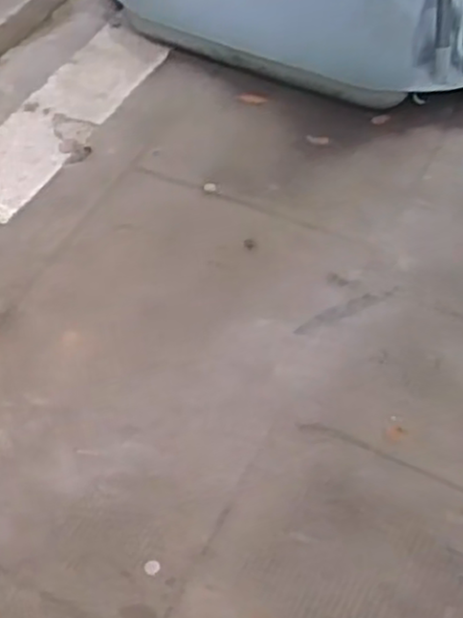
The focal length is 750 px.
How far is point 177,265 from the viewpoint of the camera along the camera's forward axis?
1.021 meters

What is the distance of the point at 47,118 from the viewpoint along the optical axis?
1.251 m

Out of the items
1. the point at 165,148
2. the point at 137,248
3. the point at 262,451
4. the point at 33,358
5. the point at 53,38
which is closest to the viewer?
the point at 262,451

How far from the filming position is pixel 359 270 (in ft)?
3.358

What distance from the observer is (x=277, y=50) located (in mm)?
1257

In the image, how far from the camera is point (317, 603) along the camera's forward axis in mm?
740

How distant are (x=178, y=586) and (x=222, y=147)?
0.695 meters

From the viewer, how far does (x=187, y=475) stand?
0.836 metres

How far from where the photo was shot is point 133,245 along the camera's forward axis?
1.043m

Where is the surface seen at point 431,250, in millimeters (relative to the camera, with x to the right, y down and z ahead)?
(273, -79, 1021)

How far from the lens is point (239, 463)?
2.782 ft

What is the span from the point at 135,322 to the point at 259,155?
1.186 ft

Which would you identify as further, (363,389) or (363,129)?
(363,129)

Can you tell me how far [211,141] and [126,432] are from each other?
53.2 cm

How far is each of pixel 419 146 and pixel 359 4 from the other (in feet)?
0.777

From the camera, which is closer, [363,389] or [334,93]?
[363,389]

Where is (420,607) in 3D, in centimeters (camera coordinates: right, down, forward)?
(19.0, 30.1, 73.0)

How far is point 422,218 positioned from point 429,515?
1.478 feet

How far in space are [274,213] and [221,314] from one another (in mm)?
211

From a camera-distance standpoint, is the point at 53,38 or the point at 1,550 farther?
the point at 53,38

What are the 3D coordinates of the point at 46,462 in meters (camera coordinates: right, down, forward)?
(-0.209, 0.174, 0.841)

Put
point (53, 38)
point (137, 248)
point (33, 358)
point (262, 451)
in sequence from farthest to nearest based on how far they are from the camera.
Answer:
point (53, 38) → point (137, 248) → point (33, 358) → point (262, 451)

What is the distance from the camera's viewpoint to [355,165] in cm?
114.0
